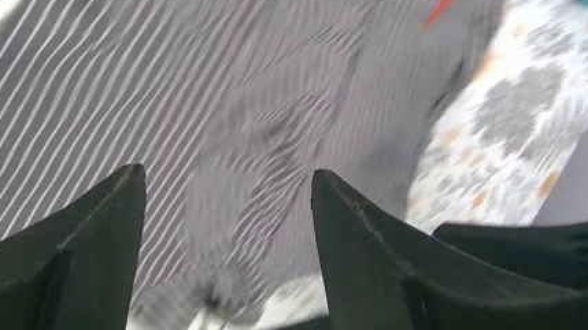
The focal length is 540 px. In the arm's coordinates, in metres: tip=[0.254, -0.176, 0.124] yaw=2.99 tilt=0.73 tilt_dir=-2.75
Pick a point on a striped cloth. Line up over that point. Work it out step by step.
Striped cloth: at (210, 36)
Going straight down, the gripper lands at: (73, 55)
Offset right in the image ~ 0.068 m
Offset up in the image ~ -0.007 m (measured in the arm's xy plane; from this camera angle, the point appears above the landing spot)
Image right, in the arm's axes = (cos(yaw), sin(yaw)) = (cos(2.99), sin(2.99)) = (-0.989, 0.151)
Image up, in the arm's axes = (-sin(yaw), cos(yaw)) = (-0.151, -0.989)
Move = offset right * image right + offset up * image up = 0.068 * (-0.989, 0.151) + (-0.007) * (-0.151, -0.989) = (-0.066, 0.017) m
New position = tip + move = (0.254, -0.176) + (-0.066, 0.017) = (0.188, -0.159) m
Length of the move = sqrt((-0.066)**2 + 0.017**2) = 0.068 m
Lined up before the move (within 0.02 m)? 0.068 >= 0.02, so no
